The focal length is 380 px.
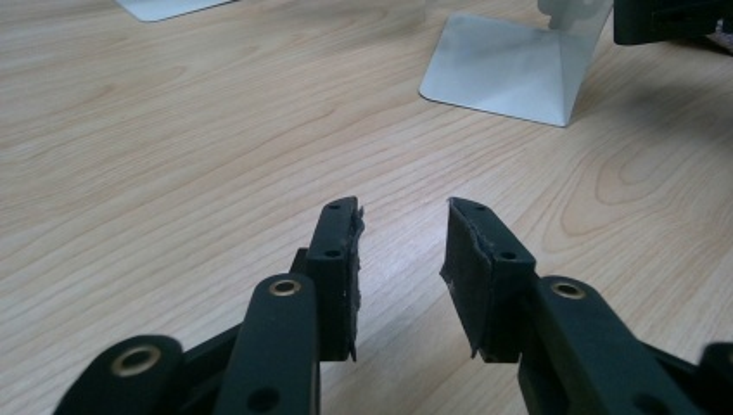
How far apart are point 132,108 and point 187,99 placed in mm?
29

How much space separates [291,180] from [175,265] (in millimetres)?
59

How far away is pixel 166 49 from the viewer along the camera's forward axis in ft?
0.819

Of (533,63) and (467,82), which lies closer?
(467,82)

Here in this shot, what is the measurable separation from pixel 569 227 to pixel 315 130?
5.06 inches

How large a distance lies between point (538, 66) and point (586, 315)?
239 mm

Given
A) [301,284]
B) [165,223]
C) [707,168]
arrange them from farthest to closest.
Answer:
[707,168]
[165,223]
[301,284]

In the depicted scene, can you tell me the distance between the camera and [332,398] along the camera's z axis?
11.0 centimetres

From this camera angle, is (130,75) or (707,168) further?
(130,75)

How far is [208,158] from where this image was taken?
178 millimetres

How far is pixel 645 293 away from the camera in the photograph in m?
0.138

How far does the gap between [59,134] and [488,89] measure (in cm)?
23.6

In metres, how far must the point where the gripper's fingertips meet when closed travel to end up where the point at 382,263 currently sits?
0.032

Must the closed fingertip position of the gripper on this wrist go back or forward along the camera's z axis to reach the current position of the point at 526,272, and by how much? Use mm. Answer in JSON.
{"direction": "back", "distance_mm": 41}

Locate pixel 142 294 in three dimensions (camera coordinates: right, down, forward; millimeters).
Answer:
(-78, 30, 129)

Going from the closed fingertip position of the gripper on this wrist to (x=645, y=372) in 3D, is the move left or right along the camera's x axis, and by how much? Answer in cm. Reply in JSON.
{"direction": "right", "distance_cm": 2.8}

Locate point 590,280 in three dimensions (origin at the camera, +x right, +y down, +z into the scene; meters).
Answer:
(0.084, 0.028, 0.141)

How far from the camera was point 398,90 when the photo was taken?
8.92 inches

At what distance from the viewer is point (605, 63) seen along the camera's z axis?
0.868 feet

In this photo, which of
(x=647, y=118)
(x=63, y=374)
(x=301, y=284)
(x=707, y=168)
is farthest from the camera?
(x=647, y=118)

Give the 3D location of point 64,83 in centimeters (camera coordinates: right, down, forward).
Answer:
(-17.6, -7.2, 21.6)

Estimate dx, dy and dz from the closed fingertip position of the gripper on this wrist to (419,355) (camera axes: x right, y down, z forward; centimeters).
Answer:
(0.7, 4.0, 0.6)

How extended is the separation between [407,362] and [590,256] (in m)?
0.087

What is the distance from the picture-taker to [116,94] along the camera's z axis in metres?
0.211

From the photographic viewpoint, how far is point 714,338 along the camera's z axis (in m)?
0.127

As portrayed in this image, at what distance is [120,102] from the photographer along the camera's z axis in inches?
8.09

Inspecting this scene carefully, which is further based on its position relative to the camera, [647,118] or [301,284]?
[647,118]
